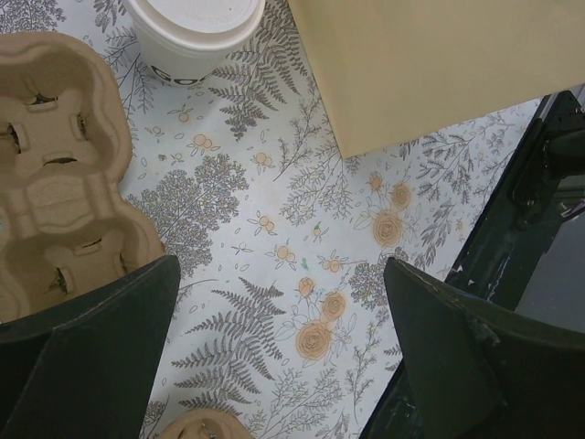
point 536,361 distance to camera (cm): 6.1
which nearer point 174,277 vs point 47,284: point 174,277
point 154,47 distance to camera (cm): 23.9
depth offset point 441,273 relative to point 324,225 (cm): 6.1
viewer distance to point 414,23 (cm): 24.8
